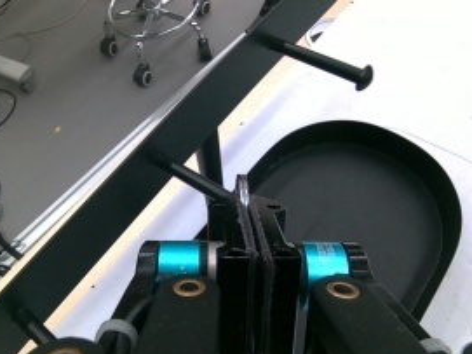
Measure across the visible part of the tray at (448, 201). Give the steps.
Real span ≈ 15.3 cm
Edges: (277, 144), (453, 254)
Span in the image = √((453 - 277)² + (254 - 144)²) = 208 px
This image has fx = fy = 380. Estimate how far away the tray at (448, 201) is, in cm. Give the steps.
Distance = focal length · real span / span in the image = 380 · 15.3 / 208 = 28.0 cm
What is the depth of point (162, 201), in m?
0.340
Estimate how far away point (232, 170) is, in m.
0.340
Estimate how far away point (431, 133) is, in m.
0.328
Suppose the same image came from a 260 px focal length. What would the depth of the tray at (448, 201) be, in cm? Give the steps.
Distance = focal length · real span / span in the image = 260 · 15.3 / 208 = 19.1 cm
